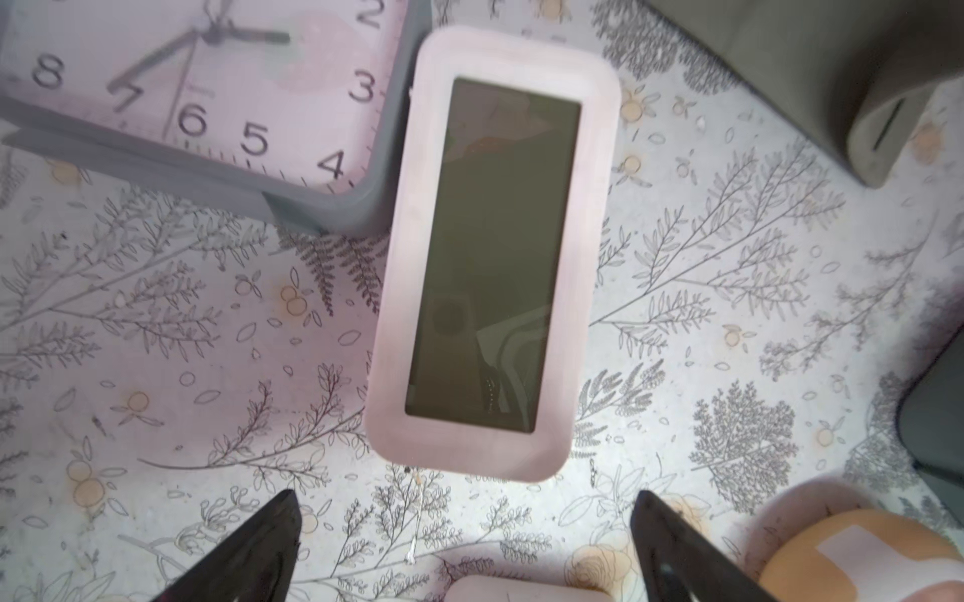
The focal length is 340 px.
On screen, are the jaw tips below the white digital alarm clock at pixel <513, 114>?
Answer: Yes.
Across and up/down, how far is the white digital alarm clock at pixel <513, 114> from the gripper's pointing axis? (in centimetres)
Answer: 1.4cm right, 9.2cm up.
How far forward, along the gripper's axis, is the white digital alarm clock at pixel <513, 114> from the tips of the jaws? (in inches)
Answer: 2.5in.
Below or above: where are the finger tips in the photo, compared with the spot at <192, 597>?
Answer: Above.
